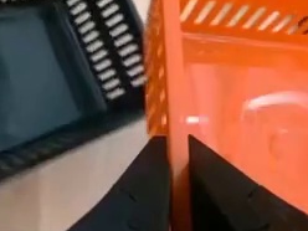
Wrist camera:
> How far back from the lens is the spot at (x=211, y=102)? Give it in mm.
Roughly 161 mm.
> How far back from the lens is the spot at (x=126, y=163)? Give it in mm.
Roughly 267 mm.
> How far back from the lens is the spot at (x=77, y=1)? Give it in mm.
Roughly 252 mm.
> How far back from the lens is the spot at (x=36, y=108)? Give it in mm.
Roughly 236 mm.
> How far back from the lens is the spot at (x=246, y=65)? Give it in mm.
Roughly 170 mm.
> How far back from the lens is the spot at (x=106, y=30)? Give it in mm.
Roughly 246 mm.
